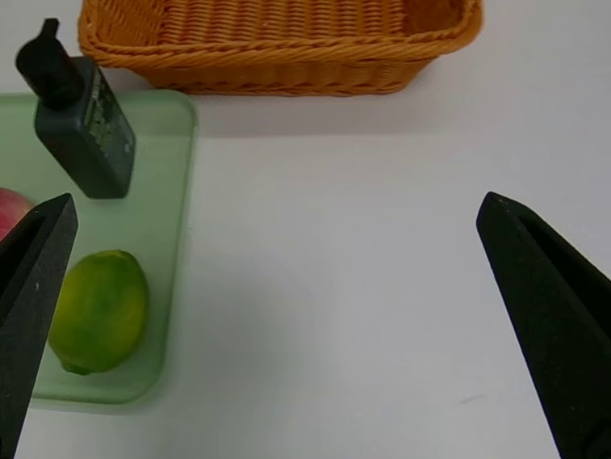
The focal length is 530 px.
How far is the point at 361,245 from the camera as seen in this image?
0.397 meters

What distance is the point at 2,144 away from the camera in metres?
0.433

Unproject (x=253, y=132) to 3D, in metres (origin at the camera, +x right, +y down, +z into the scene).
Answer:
(-0.045, -0.081, 0.442)

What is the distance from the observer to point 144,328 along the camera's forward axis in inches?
13.45

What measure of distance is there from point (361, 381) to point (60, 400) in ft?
0.674

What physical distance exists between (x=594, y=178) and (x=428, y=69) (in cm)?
15.5

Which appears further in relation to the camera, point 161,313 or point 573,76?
point 573,76

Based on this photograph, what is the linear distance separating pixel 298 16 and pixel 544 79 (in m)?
0.216

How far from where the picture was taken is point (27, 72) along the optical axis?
0.969 feet

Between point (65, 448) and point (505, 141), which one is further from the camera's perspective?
point (505, 141)

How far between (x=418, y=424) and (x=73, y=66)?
31.4 centimetres

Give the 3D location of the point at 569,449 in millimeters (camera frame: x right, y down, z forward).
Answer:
(44, 38, 96)

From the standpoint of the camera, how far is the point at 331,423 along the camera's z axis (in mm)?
340

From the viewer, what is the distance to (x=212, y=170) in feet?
1.393

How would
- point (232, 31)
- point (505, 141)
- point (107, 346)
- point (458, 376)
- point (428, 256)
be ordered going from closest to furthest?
1. point (107, 346)
2. point (458, 376)
3. point (428, 256)
4. point (505, 141)
5. point (232, 31)

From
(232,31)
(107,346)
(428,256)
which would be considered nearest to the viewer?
(107,346)

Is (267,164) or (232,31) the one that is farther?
(232,31)

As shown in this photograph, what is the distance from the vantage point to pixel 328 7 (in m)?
0.490

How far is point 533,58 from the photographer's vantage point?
0.477m

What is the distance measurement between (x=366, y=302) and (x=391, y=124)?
156 mm

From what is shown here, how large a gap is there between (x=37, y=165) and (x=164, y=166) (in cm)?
11.2

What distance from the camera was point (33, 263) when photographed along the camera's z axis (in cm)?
9.4

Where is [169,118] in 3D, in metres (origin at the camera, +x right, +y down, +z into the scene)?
(-0.118, -0.096, 0.445)
